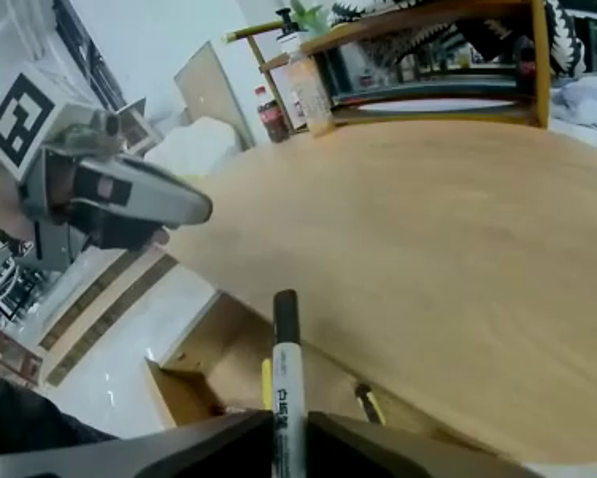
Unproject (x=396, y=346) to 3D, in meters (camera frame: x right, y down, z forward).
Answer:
(0.061, 0.064, 0.132)

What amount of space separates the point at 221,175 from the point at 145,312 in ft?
3.15

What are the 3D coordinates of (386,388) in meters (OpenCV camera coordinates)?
(0.051, 0.082, 0.114)

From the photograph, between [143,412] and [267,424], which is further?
[143,412]

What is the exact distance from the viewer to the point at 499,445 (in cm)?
6.8

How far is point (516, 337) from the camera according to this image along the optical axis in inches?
4.17

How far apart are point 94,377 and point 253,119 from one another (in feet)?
5.46

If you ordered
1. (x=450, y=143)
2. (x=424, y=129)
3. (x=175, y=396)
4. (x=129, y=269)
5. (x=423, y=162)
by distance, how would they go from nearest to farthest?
(x=175, y=396)
(x=423, y=162)
(x=450, y=143)
(x=424, y=129)
(x=129, y=269)

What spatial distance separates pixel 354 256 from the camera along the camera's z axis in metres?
0.21

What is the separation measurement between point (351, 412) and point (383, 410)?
32mm

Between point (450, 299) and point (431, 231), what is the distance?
0.08 meters

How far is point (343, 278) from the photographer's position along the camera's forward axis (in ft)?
0.64

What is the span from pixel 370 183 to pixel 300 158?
234mm

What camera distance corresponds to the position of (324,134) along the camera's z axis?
596mm

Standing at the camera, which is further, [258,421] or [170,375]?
[170,375]

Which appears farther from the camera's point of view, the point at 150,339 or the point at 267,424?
the point at 150,339

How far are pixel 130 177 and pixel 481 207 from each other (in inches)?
11.71

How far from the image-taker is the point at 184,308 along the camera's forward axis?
3.368 ft

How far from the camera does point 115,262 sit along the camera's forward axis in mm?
1432

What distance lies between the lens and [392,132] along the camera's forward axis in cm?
45.5

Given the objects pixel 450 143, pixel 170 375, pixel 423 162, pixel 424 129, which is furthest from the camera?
pixel 424 129

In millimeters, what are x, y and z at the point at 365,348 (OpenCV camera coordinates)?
(44, 68, 139)

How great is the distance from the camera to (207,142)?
146.7 centimetres
